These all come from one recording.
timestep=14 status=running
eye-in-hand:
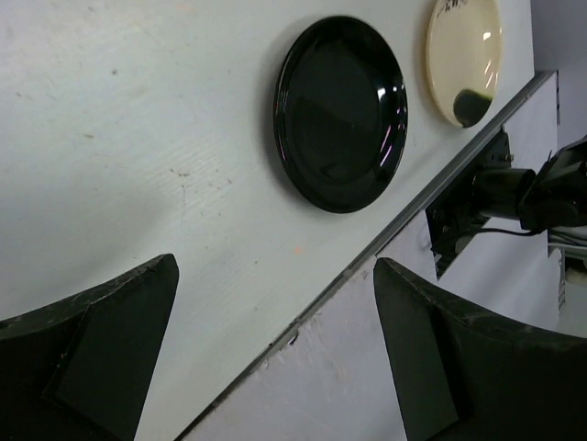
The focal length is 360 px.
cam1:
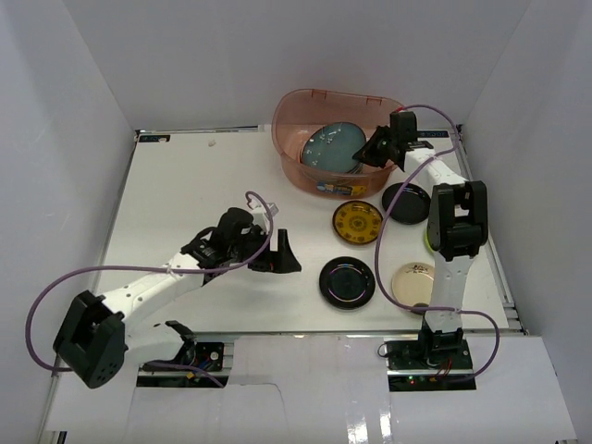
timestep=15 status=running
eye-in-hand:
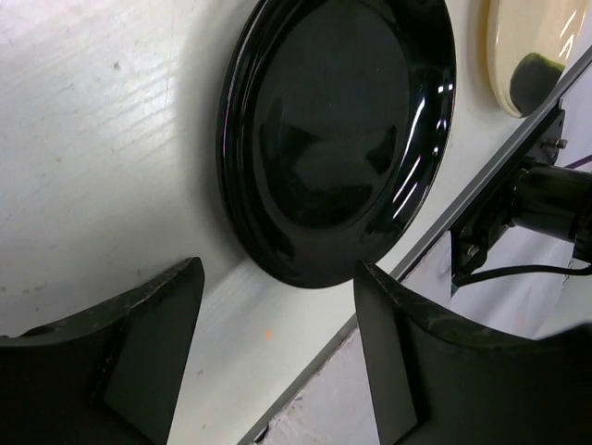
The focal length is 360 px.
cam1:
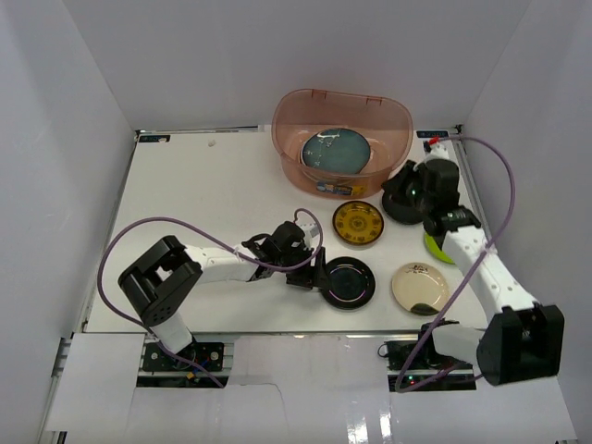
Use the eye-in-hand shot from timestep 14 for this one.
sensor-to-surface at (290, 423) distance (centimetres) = 32.7
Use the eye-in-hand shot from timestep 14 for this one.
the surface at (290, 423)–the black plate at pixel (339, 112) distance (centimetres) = 27.8
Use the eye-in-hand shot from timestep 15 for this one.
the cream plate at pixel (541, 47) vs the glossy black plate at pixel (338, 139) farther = cream plate
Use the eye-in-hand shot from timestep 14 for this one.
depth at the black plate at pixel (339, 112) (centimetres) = 29.5
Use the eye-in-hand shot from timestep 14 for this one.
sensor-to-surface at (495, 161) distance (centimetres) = 48.2
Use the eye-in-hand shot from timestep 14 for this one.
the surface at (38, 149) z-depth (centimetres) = 17.9
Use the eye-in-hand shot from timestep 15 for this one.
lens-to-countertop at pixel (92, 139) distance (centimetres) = 11.1
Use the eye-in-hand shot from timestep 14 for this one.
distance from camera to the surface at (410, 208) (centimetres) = 39.2
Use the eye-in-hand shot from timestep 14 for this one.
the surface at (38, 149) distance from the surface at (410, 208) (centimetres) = 33.7
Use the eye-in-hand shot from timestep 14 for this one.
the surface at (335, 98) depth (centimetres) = 29.0
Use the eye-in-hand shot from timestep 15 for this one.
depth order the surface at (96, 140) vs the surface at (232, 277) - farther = surface at (232, 277)
